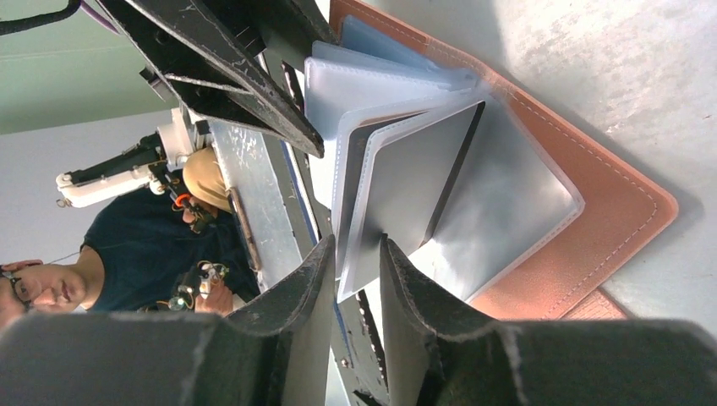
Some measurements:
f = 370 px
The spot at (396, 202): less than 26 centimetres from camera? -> yes
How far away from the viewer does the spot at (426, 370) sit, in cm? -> 4.9
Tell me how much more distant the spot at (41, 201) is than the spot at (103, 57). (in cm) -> 26.6
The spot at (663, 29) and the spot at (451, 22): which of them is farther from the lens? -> spot at (451, 22)
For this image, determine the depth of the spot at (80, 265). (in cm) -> 95.7
